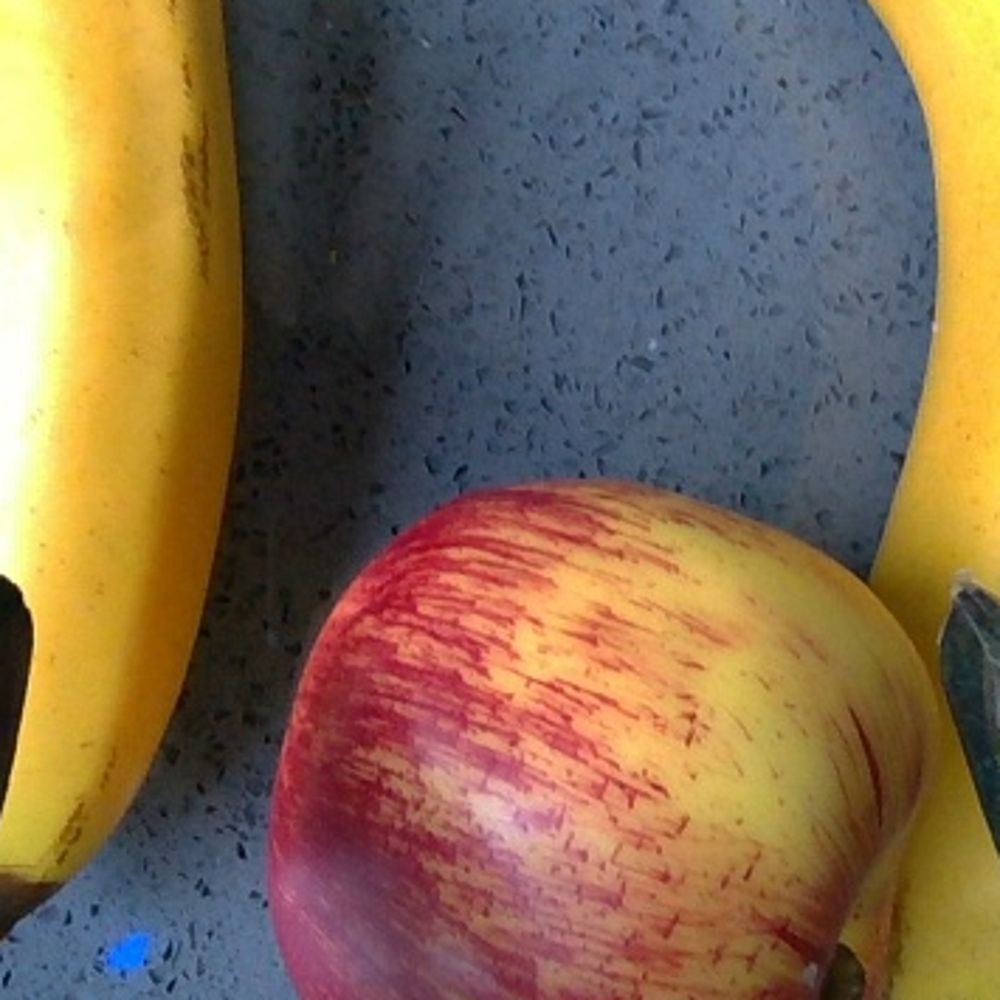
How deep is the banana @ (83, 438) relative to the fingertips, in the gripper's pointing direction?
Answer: 3.2 cm
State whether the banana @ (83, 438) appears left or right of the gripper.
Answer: Left
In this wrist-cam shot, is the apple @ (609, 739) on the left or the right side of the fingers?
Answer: Right
